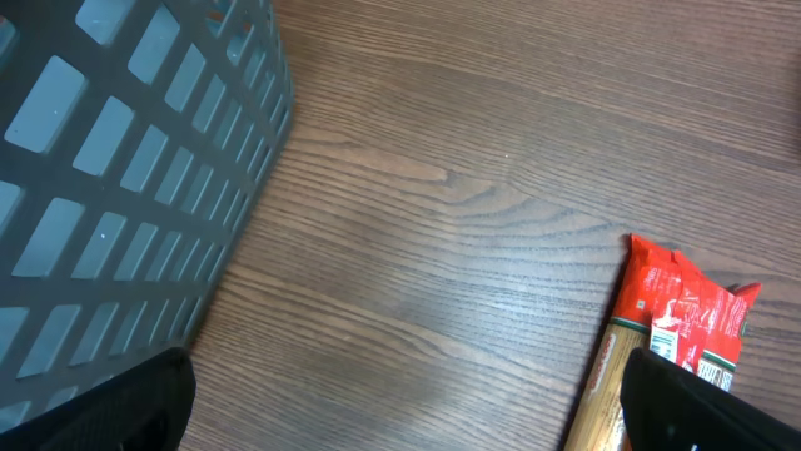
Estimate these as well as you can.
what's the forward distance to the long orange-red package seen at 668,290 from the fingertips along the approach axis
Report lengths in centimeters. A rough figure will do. 16
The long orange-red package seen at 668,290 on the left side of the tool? no
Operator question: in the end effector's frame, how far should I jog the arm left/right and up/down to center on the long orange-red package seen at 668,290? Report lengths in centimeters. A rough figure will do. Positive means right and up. (18, -9)
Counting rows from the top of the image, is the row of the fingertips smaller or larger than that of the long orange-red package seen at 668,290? larger
